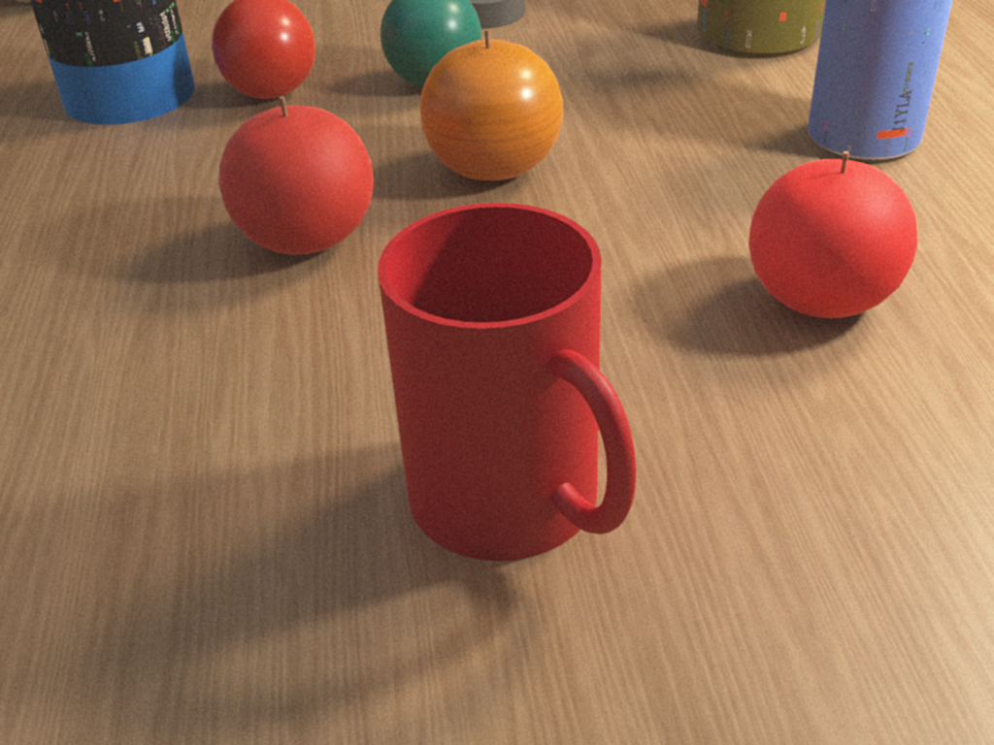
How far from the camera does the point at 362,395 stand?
509 mm

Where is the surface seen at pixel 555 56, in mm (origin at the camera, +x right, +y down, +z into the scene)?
(41, -221, 783)

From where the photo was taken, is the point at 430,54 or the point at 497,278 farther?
the point at 430,54

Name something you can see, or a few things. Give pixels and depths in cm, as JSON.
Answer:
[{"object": "ball", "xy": [263, 47], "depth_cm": 70.5}]

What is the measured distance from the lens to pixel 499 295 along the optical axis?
441 millimetres

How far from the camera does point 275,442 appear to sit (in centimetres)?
48.7

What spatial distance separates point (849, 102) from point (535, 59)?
179 mm

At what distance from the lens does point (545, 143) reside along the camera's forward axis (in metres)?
0.624

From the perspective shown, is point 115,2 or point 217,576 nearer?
point 217,576

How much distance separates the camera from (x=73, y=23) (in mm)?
689

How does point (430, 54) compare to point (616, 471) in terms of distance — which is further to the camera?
point (430, 54)

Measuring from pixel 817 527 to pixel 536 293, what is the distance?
0.142m

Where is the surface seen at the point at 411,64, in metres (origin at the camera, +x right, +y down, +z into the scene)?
(-0.055, -0.198, 0.719)

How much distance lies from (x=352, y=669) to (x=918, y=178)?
433 mm

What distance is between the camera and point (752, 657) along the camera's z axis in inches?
15.37

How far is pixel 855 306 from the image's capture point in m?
0.509

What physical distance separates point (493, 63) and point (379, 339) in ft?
0.568

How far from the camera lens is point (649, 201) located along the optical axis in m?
0.628
